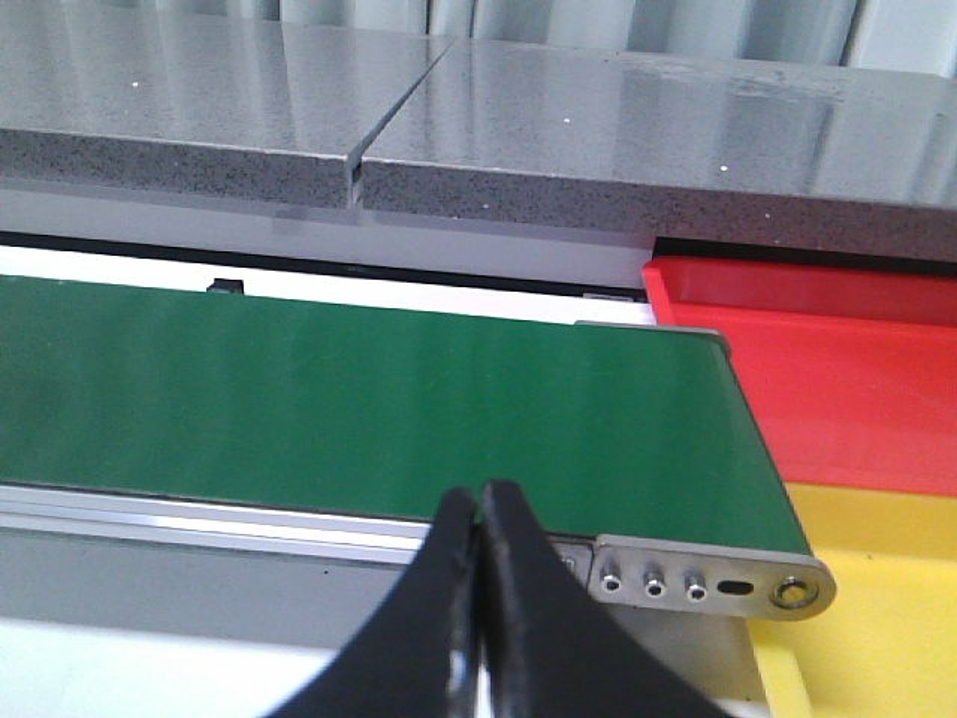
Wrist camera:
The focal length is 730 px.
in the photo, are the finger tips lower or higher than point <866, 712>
Higher.
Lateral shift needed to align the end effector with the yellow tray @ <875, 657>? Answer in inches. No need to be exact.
Right 6 inches.
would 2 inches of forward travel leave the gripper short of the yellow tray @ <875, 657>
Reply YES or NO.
YES.
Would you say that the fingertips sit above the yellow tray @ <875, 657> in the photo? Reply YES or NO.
YES.
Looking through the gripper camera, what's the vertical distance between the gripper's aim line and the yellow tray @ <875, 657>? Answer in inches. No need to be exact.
Down 6 inches.
